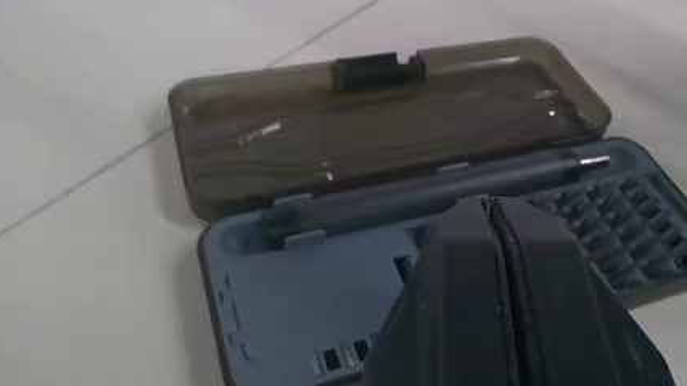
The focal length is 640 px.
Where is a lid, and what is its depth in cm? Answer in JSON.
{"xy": [341, 126], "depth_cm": 29.8}
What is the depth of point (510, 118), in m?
0.32
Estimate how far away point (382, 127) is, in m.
0.30
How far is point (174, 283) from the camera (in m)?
0.23
